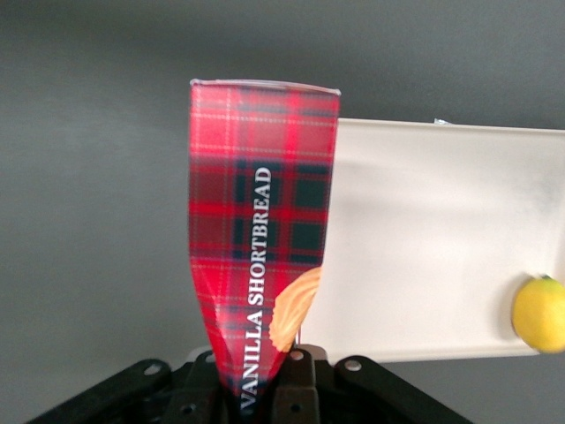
Give the pixel coordinates of the tray. column 424, row 238
how far away is the point at column 49, row 339 from the camera in this shot 348 mm
camera to the point at column 430, row 55 distance pls 342 mm
